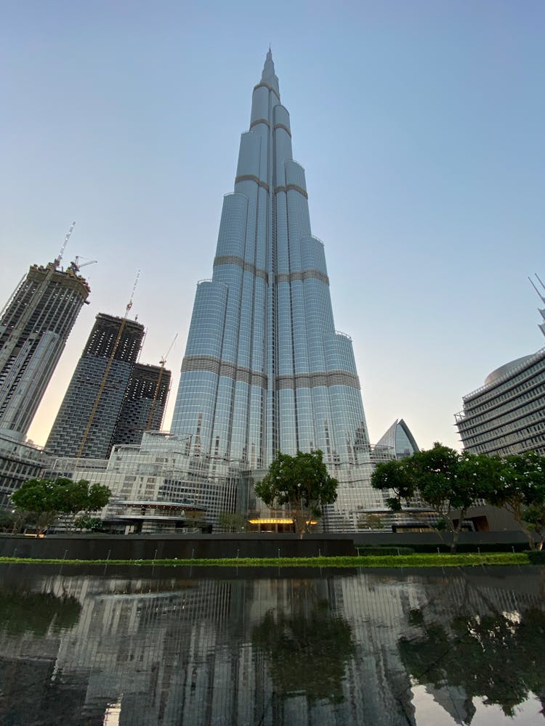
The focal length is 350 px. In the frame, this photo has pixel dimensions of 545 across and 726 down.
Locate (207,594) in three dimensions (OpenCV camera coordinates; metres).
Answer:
(-3.69, 13.18, 19.64)

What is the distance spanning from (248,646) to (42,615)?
9919mm

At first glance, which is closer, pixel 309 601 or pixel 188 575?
pixel 309 601

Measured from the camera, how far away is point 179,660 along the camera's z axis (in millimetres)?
9125

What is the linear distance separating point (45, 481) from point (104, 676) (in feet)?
271

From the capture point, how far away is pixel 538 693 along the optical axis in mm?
6805

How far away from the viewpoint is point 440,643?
10.1m

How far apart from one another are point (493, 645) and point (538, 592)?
14020 millimetres

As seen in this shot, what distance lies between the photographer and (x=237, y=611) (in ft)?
49.8

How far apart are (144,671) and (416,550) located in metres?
47.6

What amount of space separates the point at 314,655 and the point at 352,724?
13.0 feet

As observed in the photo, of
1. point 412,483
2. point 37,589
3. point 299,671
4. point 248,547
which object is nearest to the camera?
point 299,671

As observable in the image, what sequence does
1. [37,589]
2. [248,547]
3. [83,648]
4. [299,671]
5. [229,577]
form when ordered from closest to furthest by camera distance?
[299,671], [83,648], [37,589], [229,577], [248,547]

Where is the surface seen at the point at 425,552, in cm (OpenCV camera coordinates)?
(2078, 2572, 4700)

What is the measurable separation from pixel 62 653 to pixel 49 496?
2780 inches

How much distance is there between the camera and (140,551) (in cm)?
3712

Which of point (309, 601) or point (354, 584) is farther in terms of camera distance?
point (354, 584)

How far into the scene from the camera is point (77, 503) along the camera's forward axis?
70688 millimetres

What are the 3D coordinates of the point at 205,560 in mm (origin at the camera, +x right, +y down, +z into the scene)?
(-6649, 19589, 34219)

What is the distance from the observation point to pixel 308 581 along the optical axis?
26219 mm

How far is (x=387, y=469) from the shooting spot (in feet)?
170

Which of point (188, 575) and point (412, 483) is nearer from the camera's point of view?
point (188, 575)

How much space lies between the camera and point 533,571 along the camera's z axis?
3081 centimetres
